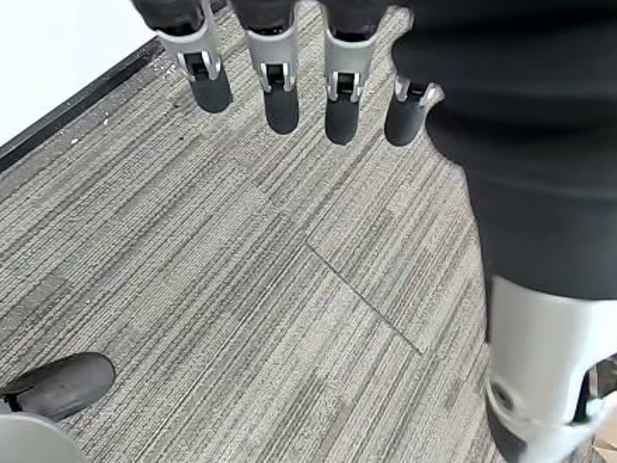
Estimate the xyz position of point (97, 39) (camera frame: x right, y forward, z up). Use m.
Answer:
(-0.253, 0.545, 0.229)

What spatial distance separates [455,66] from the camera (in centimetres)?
6.5

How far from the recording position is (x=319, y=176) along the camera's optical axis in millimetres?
775

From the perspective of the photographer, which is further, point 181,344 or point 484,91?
point 181,344

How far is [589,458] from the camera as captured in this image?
96.2 cm

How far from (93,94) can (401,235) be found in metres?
0.55

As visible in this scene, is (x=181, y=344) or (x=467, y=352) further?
(x=467, y=352)

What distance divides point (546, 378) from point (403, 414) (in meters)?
0.73

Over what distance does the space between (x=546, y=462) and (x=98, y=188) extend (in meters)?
0.63

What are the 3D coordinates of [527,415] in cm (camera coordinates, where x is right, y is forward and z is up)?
(4.4, 8.8, -3.7)

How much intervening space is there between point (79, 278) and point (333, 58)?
53.7 centimetres

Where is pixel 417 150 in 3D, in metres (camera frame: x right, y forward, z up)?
(0.221, 0.905, 0.164)

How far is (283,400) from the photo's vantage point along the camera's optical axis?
65.7cm

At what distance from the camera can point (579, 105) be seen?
0.06 metres

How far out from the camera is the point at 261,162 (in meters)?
0.73

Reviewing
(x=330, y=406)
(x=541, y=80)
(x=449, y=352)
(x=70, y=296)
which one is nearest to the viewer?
(x=541, y=80)

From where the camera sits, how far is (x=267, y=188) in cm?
72.3

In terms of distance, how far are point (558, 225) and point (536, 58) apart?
0.03 meters

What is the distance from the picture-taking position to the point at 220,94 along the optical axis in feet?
0.55

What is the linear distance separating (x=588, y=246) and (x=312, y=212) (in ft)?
2.25

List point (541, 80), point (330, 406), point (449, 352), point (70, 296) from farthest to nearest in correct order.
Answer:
1. point (449, 352)
2. point (330, 406)
3. point (70, 296)
4. point (541, 80)

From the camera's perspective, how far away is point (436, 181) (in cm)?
91.3

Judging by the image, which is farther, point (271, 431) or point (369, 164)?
point (369, 164)
